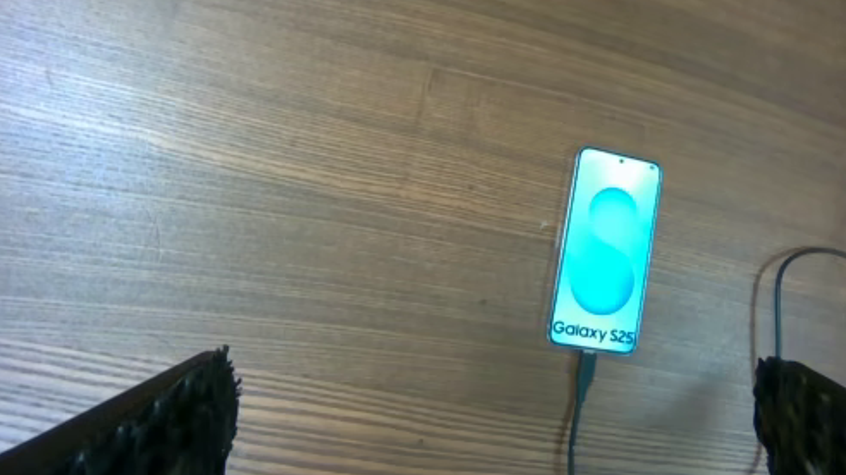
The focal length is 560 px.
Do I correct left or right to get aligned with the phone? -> Right
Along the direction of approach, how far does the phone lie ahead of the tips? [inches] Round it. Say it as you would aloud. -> Eleven inches
